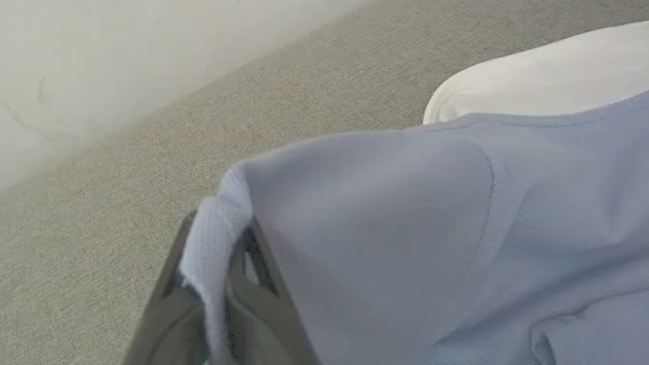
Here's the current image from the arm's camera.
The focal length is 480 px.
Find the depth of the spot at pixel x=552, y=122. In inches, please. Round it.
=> Looks like 11 in.
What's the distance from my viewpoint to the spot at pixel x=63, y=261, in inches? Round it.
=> 11 in.
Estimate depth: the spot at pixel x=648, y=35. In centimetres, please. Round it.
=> About 32 cm from the camera.
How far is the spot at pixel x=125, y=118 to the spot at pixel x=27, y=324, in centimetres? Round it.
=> They're about 32 cm apart.
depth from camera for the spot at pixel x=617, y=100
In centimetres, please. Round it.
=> The spot at pixel x=617, y=100 sits about 30 cm away.
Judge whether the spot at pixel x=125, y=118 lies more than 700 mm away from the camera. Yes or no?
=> no
